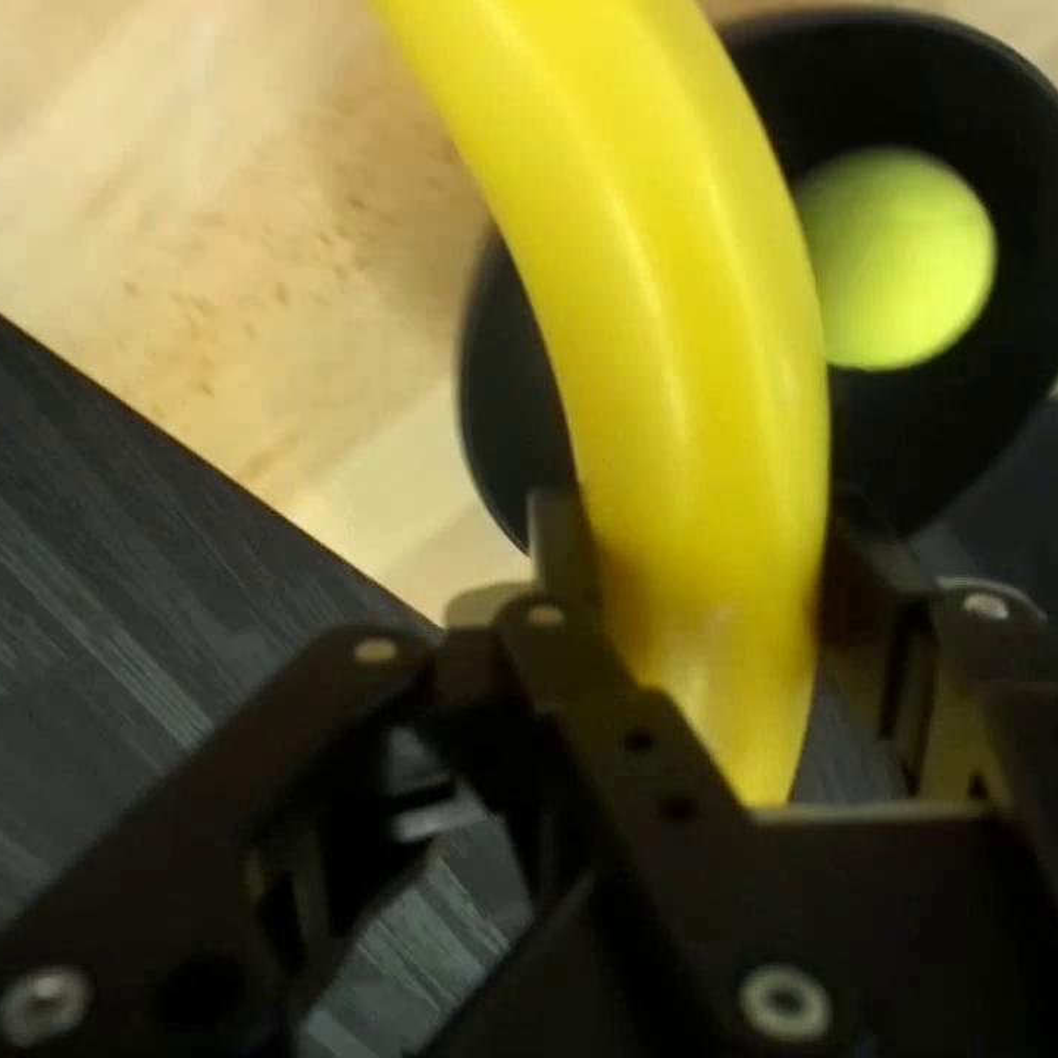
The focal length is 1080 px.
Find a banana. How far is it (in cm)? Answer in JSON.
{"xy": [661, 296], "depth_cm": 13.2}
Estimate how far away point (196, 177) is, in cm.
27.6
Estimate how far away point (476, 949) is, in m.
1.72
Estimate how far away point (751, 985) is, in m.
0.07
